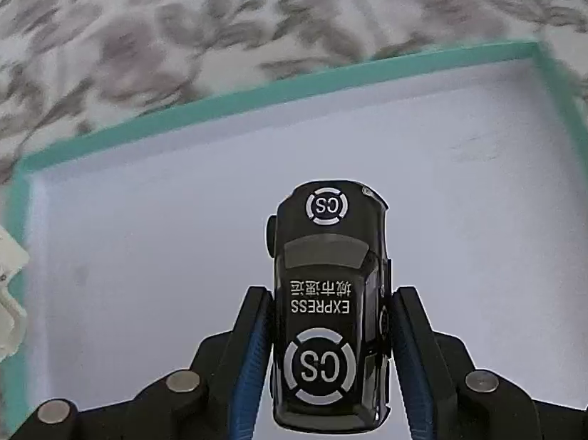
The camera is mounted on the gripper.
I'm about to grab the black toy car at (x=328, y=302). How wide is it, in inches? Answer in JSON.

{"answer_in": 1.1}

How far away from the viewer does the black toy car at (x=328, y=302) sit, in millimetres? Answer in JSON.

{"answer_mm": 103}

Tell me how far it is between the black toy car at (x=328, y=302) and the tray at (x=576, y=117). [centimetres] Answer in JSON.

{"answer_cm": 15.8}

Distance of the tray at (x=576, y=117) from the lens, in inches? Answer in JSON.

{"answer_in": 7.3}

